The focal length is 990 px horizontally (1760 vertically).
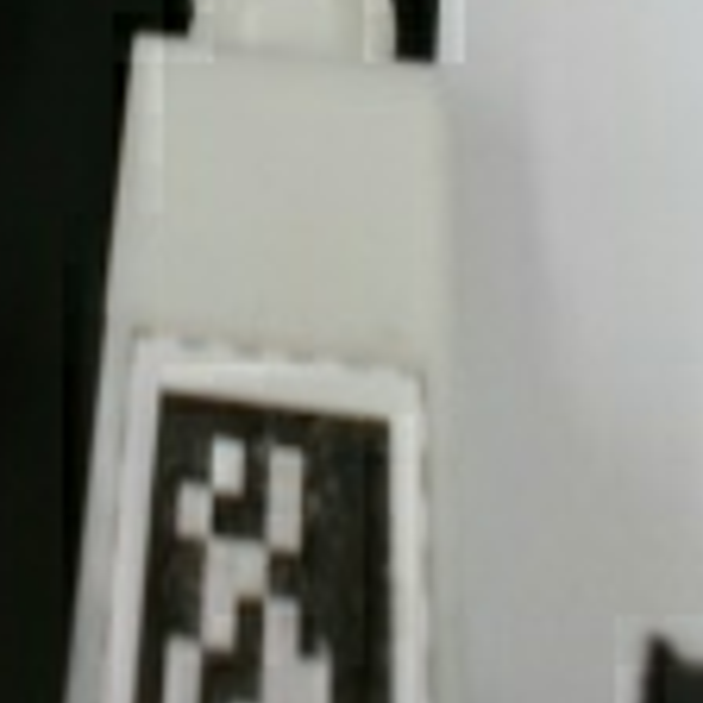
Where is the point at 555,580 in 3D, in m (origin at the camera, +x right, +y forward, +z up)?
(0.022, 0.115, -0.014)

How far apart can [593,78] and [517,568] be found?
44mm

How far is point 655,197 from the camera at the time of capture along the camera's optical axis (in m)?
0.133

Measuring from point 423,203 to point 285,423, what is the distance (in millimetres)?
19

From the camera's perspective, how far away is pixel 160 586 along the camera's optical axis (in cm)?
7.8

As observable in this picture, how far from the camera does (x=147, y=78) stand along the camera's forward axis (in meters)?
0.094

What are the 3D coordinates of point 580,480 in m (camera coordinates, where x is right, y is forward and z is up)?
(0.026, 0.119, -0.008)

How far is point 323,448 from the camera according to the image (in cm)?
8.4

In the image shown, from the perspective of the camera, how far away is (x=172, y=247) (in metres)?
0.089

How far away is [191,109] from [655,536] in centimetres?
6.0

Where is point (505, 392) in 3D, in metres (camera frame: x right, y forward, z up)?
(0.018, 0.122, -0.003)

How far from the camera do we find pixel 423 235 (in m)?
0.092

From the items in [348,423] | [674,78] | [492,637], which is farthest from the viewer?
[674,78]

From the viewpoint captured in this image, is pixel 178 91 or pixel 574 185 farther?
pixel 574 185

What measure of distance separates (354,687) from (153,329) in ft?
0.080

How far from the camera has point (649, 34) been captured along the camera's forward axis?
14.1 centimetres

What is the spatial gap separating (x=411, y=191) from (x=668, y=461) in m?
0.044

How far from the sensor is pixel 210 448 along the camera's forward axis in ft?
0.271

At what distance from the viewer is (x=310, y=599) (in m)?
0.079

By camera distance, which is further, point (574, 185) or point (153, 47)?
point (574, 185)

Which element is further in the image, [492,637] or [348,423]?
[492,637]

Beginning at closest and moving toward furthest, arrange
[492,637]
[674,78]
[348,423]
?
[348,423]
[492,637]
[674,78]
